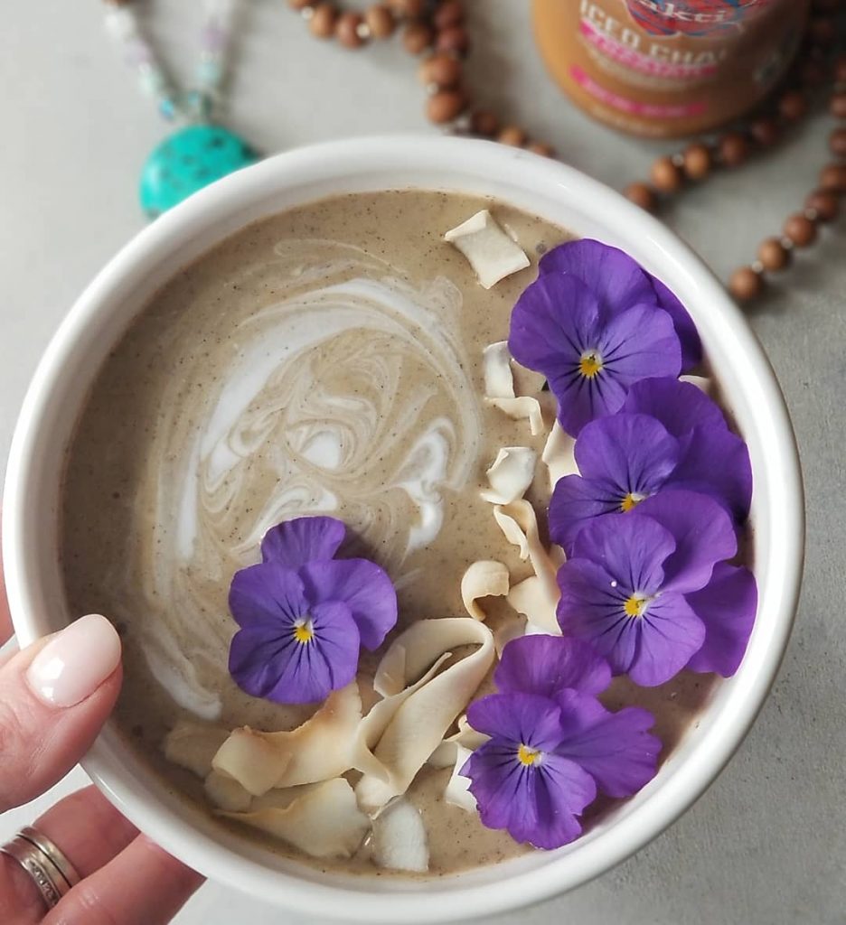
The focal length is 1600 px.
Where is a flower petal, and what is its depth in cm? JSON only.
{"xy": [296, 659], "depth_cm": 27.2}
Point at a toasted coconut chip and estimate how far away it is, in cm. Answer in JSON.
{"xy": [427, 702], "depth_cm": 26.9}
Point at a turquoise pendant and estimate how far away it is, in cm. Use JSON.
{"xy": [190, 164], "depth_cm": 33.4}
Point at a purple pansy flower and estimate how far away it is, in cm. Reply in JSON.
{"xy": [553, 741], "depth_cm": 26.2}
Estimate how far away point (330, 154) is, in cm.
26.9
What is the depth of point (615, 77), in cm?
32.1
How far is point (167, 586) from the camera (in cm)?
27.9
